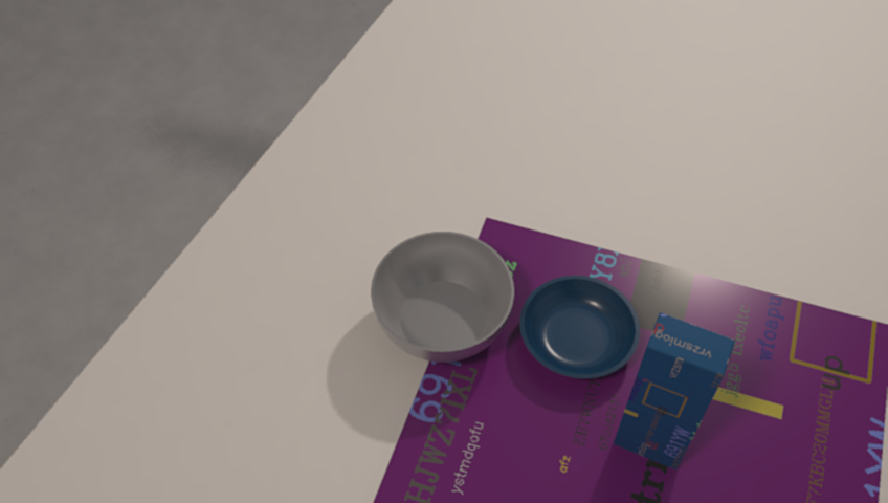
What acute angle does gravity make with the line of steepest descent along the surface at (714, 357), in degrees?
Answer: 90
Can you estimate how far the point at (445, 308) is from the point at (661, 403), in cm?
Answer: 18
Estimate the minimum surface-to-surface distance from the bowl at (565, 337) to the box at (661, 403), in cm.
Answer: 2
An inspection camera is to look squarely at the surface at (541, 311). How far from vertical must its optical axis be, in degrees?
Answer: 39
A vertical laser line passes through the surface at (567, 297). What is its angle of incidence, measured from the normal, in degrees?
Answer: 40
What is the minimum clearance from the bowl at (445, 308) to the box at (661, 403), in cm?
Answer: 9
